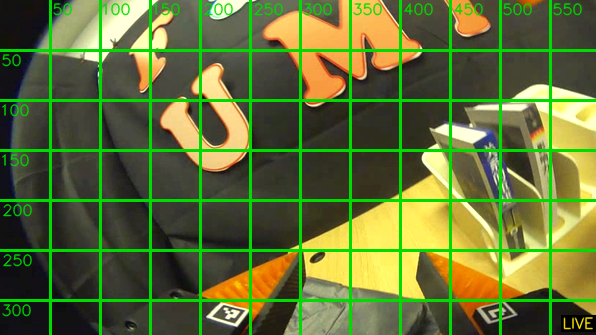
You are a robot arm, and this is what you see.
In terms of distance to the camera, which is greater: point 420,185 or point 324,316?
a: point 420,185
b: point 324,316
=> a
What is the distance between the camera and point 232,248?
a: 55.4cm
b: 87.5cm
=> b
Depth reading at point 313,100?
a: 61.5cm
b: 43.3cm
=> a
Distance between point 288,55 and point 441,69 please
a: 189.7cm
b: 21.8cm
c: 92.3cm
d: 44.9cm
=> d
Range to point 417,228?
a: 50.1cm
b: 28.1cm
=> a
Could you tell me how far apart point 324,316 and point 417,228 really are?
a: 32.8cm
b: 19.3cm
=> a
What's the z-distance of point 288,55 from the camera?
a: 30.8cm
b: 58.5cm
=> b
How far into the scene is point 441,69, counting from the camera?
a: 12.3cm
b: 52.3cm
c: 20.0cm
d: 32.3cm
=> b
